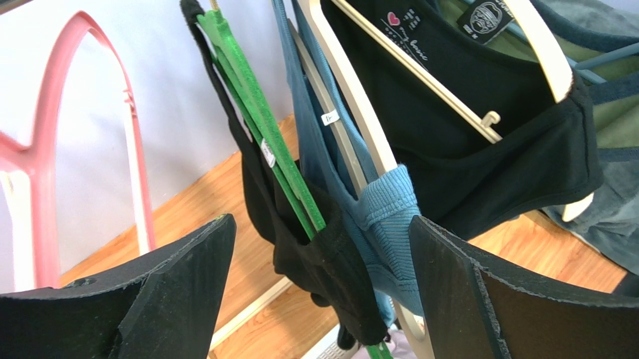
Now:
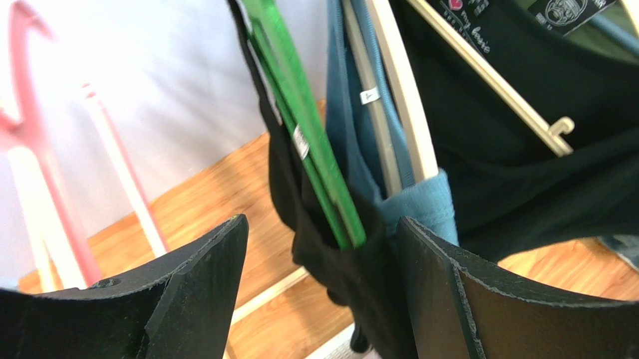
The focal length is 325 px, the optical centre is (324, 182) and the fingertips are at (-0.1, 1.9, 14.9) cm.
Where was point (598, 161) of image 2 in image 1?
[520, 144]
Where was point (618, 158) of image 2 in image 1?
[534, 141]
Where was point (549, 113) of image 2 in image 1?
[479, 109]
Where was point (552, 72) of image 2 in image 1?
[477, 74]
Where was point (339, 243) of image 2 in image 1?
[309, 236]
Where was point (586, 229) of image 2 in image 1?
[522, 205]
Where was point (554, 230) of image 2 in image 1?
[498, 209]
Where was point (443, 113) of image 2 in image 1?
[396, 117]
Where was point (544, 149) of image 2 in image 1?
[482, 139]
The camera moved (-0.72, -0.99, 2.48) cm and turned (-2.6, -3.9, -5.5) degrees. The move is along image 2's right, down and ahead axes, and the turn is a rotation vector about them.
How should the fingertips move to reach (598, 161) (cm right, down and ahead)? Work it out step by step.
Match in image 1: (520, 144)
Lens distortion: small
Corrected for the turn = (520, 144) rotated by (2.6, 3.9, 5.5) degrees = (556, 148)
Shift in x = 556 − 598 = -42 px
Pixels from centre = 556 − 324 = 232 px
Depth = (focal length × move right − pixels from centre × move ahead) / shift = (325 × (-0.72) − 232 × 2.48) / (-42) = (-234 − 575.36) / (-42) = -809.36 / (-42) = 19.3 cm
Right of the camera ≈ 16.5 cm
Down from the camera ≈ -1.3 cm
From the fingertips = (right, down, depth) − fingertips = (16.5, -1.3, 19.3) − (-0.1, 1.9, 14.9) = (16.6, -3.2, 4.4) cm
Would closing now pinch that exact spot? no
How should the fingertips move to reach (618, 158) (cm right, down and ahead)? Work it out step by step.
Match in image 1: (534, 141)
Lens distortion: small
Corrected for the turn = (534, 141) rotated by (2.6, 3.9, 5.5) degrees = (572, 146)
Shift in x = 572 − 618 = -46 px
Pixels from centre = 572 − 324 = 248 px
Depth = (focal length × move right − pixels from centre × move ahead) / shift = (325 × (-0.72) − 248 × 2.48) / (-46) = (-234 − 615.04) / (-46) = -849.04 / (-46) = 18.5 cm
Right of the camera ≈ 17.0 cm
Down from the camera ≈ -1.4 cm
From the fingertips = (right, down, depth) − fingertips = (17.0, -1.4, 18.5) − (-0.1, 1.9, 14.9) = (17.1, -3.3, 3.6) cm
Would closing now pinch that exact spot? no
